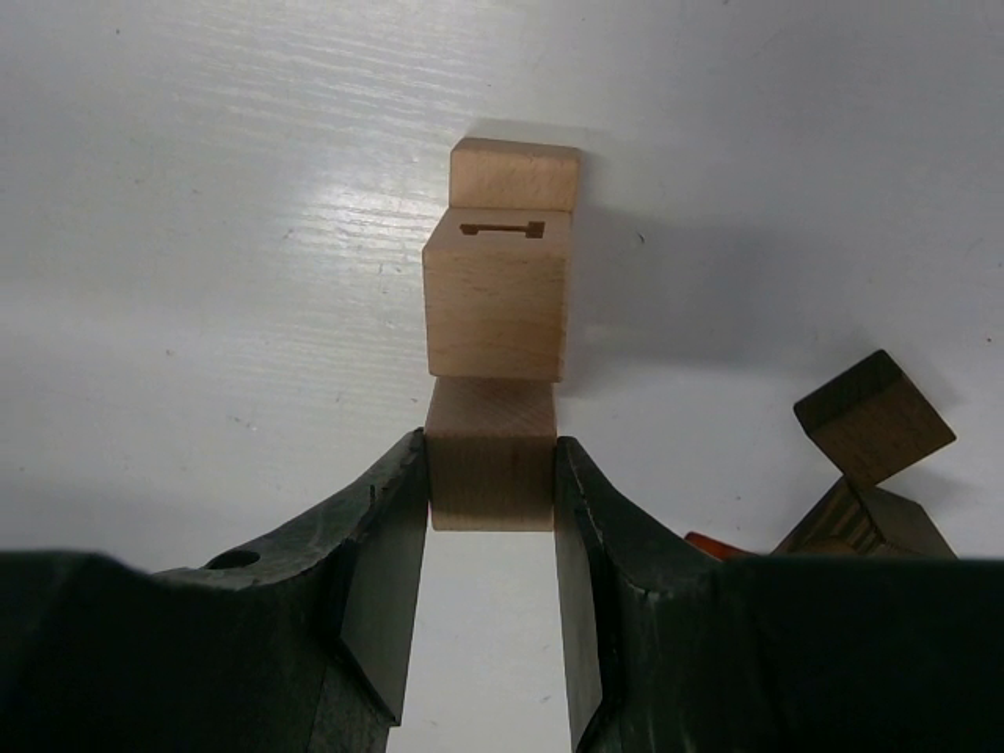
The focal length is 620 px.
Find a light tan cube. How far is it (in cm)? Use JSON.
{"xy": [493, 262], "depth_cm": 12.3}
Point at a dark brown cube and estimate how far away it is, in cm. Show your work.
Position in the image: (869, 419)
Opposite edges: (841, 375), (903, 468)
Size in pixels = √((903 − 841)² + (468 − 375)²) = 112 px
Real size ≈ 3.2 cm
Depth = focal length × real size / size in pixels = 620 × 3.2 / 112 = 17.7 cm
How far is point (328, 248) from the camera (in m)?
0.171
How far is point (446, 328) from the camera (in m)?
0.130
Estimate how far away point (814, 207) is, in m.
0.154
